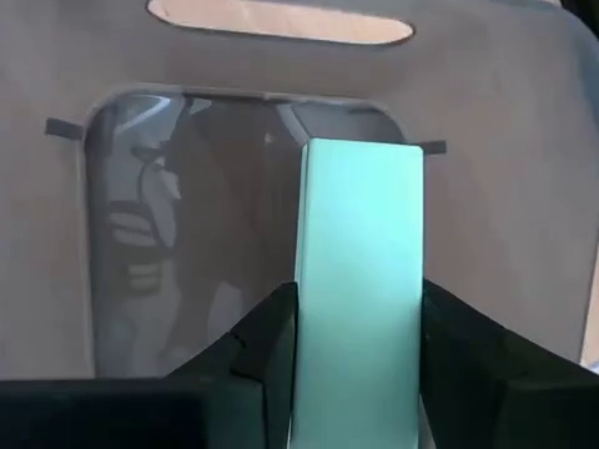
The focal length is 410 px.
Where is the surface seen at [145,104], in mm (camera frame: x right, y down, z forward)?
(-56, -44, 148)

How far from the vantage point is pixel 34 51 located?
13.8 centimetres

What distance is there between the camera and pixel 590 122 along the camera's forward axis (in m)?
0.186

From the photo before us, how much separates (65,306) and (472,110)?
183 millimetres

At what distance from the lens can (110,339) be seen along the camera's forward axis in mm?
157

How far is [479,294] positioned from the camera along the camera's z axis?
0.187 meters

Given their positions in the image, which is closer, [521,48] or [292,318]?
[292,318]

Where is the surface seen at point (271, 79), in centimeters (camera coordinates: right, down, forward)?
(-1.1, -5.6, 15.5)

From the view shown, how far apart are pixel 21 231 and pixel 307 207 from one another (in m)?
0.112

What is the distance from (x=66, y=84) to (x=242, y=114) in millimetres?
61

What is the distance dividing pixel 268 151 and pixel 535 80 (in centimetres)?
12.5

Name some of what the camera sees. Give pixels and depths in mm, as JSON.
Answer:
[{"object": "mint-green stapler", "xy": [361, 287], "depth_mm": 94}]

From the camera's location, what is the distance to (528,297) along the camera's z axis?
0.193 metres

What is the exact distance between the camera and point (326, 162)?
0.325 ft

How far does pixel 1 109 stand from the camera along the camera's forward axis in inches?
5.47

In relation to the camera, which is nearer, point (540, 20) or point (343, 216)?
point (343, 216)

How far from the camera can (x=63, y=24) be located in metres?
0.139

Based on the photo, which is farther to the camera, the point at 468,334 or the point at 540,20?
the point at 540,20
